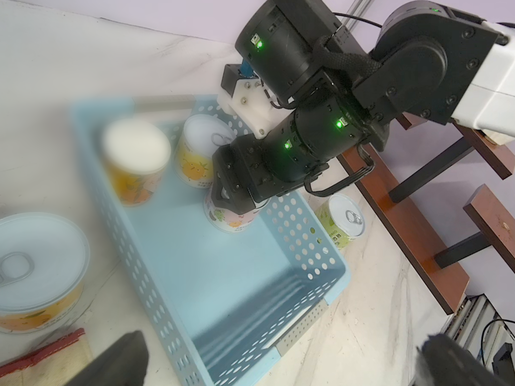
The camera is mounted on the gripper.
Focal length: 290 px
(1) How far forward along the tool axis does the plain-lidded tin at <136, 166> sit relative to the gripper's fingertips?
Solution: Roughly 0.206 m.
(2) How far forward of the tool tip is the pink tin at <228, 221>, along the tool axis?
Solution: Around 0.247 m to go.
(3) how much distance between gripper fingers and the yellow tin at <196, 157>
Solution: Close to 0.304 m.
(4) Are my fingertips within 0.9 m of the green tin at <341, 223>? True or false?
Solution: true
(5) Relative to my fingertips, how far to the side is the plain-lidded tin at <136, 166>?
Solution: Should be 0.153 m to the left.
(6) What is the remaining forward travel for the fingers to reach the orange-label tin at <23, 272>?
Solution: The orange-label tin at <23, 272>: 0.102 m.
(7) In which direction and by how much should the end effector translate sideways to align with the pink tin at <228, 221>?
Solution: My estimate is 0.076 m to the left.
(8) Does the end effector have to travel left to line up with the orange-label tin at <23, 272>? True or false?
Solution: true
